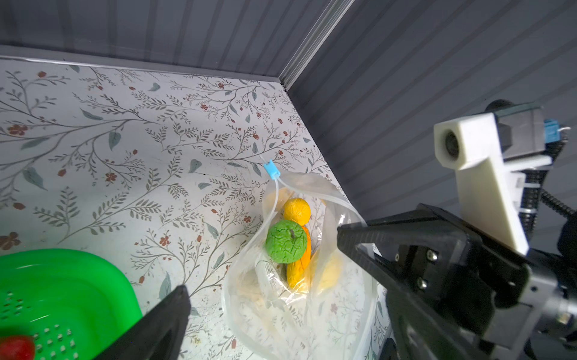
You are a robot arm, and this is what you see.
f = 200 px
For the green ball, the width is 6.8 cm.
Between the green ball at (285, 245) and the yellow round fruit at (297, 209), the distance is 8.5 cm.
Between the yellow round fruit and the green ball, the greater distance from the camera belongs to the yellow round fruit.
